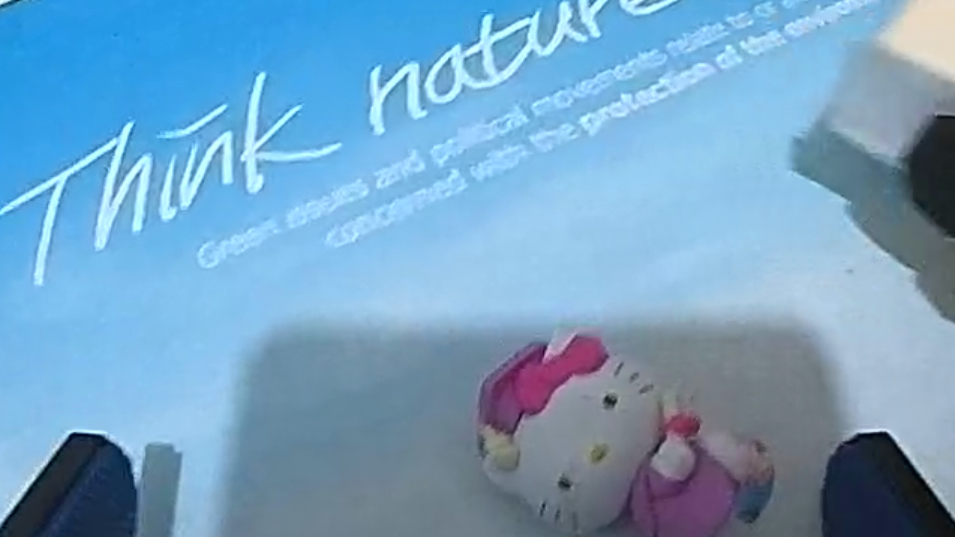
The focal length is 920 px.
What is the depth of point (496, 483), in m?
0.125
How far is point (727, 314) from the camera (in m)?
0.140
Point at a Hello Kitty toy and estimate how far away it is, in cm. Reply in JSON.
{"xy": [585, 438], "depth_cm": 10.9}
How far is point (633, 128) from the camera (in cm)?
16.5
